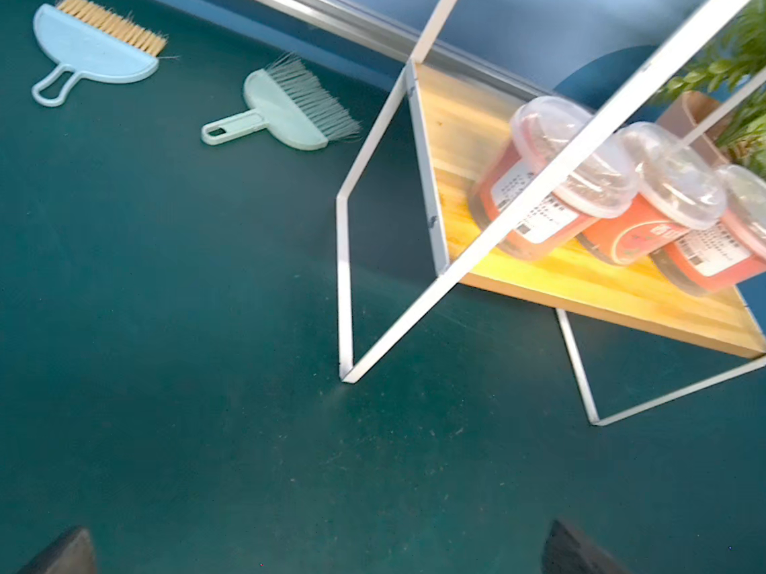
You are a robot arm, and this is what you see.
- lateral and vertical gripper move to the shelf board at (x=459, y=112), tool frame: right: 10.6 cm; up: 3.4 cm
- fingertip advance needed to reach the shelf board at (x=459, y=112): 29.1 cm
